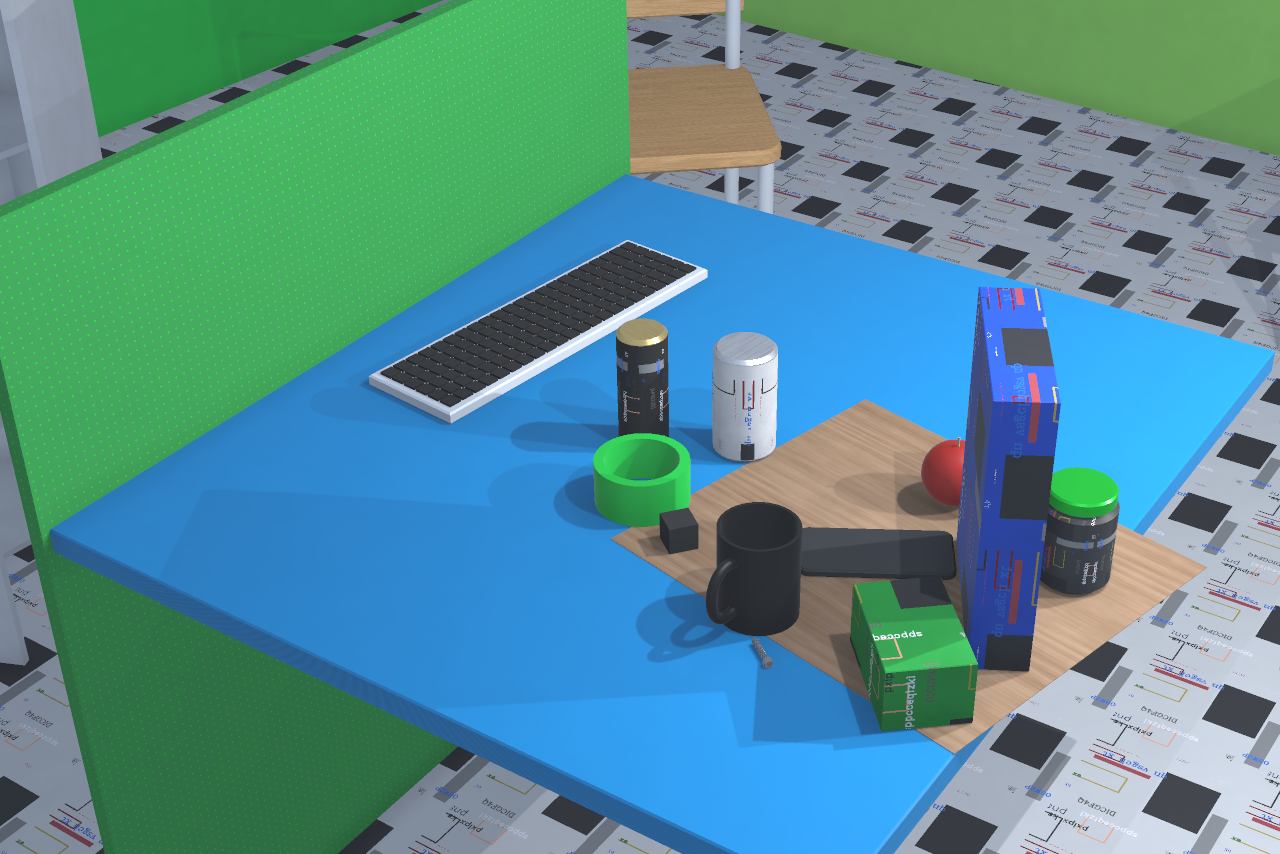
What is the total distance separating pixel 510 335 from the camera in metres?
2.139

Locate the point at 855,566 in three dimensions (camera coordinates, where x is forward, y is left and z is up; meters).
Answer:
(1.763, -0.203, -0.132)

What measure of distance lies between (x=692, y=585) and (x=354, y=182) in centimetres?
64.8

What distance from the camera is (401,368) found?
2077 millimetres

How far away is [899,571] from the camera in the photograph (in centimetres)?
175.5

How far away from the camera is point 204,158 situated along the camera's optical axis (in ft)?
6.177

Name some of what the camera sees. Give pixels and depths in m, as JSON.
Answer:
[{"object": "mug", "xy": [756, 575], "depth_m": 1.655}, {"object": "bolt", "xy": [762, 654], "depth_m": 1.659}]

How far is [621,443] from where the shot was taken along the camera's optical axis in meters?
1.882

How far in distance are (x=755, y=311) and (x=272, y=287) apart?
56.6cm

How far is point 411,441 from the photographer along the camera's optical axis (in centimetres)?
198.1

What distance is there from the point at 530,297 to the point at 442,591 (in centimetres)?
55.3

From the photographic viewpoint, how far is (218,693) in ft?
7.045

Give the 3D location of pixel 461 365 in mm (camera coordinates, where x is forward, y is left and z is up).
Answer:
(2080, 199, 68)

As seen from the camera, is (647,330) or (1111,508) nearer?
(1111,508)

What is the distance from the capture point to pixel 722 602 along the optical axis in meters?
1.694

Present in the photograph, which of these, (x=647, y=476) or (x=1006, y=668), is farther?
(x=647, y=476)

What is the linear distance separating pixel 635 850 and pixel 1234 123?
2.613m

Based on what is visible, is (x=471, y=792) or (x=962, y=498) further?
(x=471, y=792)
